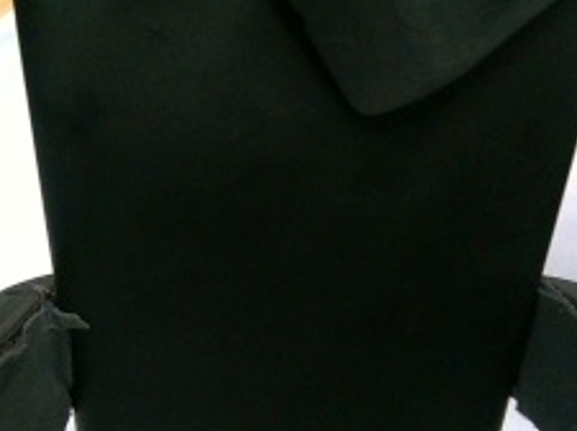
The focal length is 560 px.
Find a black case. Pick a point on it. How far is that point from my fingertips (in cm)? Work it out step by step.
Where the fingertips would meet: pixel (293, 325), depth ≈ 11.4 cm
Black case: pixel (301, 242), depth ≈ 7.8 cm
Ahead = object depth - fingertip depth = 7.8 - 11.4 = -3.6 cm
Right of the fingertips ≈ -0.2 cm
Down from the fingertips ≈ -1.4 cm
Total distance = √(ahead² + right² + down²) = √((-3.6)² + (-0.2)² + (-1.4)²) = 3.9 cm
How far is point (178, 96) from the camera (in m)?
0.069
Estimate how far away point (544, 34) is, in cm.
6.6
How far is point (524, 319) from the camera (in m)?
0.085
